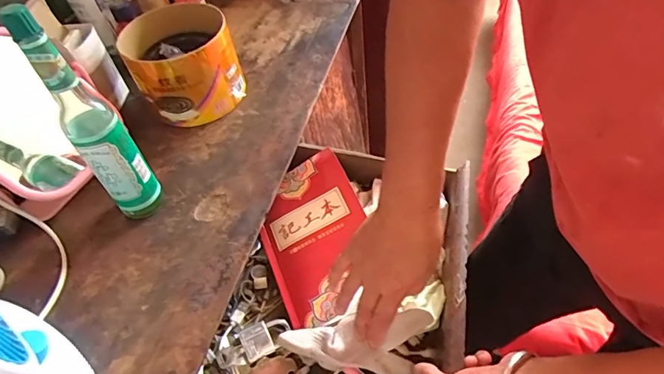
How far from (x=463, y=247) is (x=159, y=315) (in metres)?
0.33

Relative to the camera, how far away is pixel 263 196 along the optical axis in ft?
1.69

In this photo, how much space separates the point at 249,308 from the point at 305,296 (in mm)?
74

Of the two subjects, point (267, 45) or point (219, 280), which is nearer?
point (219, 280)

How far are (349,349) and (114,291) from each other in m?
0.25

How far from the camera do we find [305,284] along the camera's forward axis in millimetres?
543

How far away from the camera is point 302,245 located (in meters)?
0.57

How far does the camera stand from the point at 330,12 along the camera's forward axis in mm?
751

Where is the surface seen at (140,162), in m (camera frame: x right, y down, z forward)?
(-0.203, -0.027, 0.474)

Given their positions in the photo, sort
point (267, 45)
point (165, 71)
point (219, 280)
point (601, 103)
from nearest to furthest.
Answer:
point (601, 103) → point (219, 280) → point (165, 71) → point (267, 45)

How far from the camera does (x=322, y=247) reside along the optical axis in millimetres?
557

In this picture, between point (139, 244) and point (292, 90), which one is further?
point (292, 90)

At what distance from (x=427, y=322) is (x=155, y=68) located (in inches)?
16.75

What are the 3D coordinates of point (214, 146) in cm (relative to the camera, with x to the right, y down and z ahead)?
(-15.1, -5.3, 57.5)

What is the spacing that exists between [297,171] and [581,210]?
15.06 inches

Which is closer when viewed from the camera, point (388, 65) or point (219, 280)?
point (388, 65)

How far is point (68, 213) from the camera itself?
523mm

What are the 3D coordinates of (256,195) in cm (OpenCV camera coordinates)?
(-8.7, 1.0, 51.6)

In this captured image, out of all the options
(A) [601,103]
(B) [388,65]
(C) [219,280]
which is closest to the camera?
(A) [601,103]

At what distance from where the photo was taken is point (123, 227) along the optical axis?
0.51 m

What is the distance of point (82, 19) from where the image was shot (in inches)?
26.27

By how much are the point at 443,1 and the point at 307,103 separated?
277mm

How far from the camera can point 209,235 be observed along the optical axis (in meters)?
0.49
